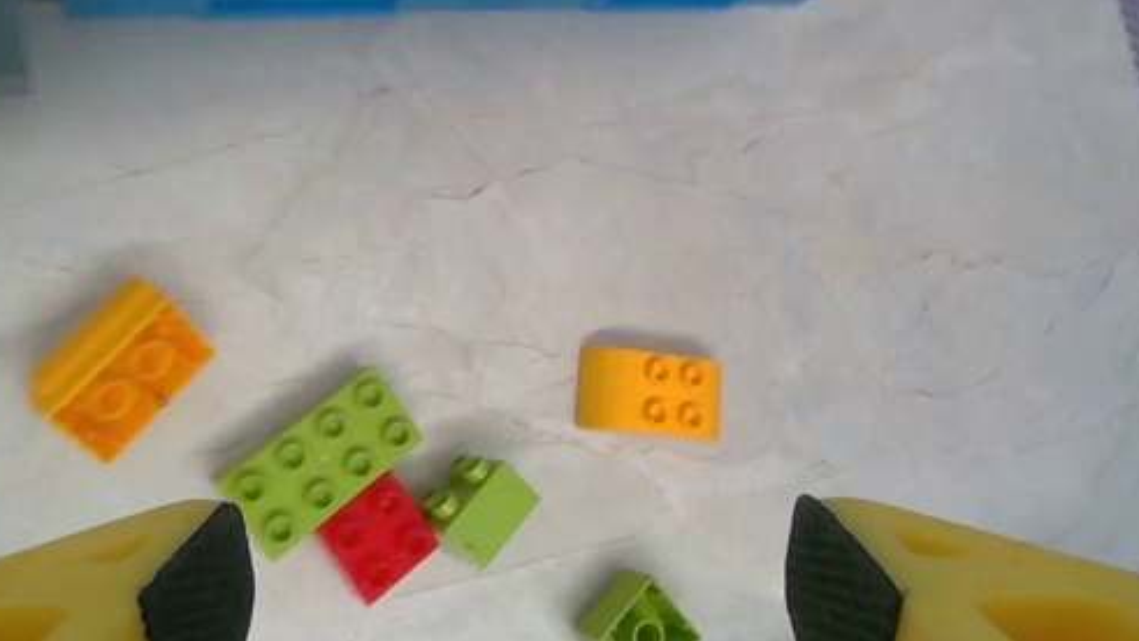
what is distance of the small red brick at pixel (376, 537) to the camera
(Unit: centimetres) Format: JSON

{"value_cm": 30.3}

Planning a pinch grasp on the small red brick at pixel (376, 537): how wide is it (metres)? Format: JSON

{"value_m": 0.032}

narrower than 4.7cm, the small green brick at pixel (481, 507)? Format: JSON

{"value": true}

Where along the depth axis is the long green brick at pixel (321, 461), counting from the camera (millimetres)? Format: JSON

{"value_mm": 300}

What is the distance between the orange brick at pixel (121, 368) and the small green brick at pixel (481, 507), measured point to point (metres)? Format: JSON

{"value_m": 0.124}

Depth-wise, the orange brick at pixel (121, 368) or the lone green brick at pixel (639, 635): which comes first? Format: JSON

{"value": "orange brick"}

